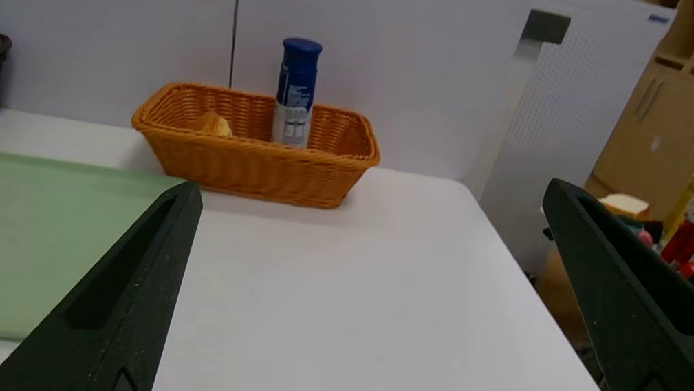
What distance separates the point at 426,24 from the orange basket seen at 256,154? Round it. about 0.32 m
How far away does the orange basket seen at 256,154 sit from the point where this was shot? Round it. about 0.51 m
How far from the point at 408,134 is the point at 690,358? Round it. about 0.66 m
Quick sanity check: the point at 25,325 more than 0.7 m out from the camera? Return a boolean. false
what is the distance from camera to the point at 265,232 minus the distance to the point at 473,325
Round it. about 0.07 m
